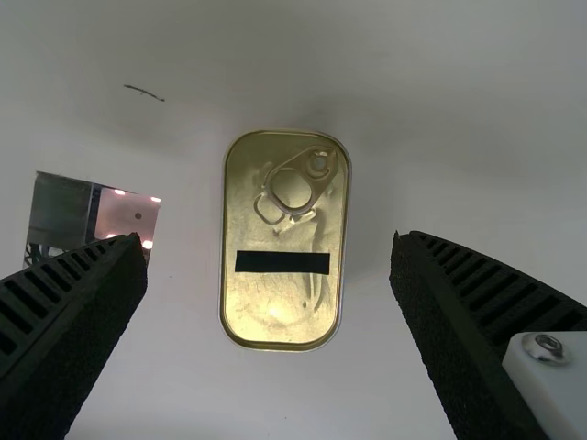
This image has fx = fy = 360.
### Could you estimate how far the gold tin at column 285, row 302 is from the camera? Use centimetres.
16.3 centimeters

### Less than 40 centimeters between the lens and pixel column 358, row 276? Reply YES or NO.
YES

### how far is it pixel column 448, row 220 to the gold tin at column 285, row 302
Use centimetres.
11.4 centimeters

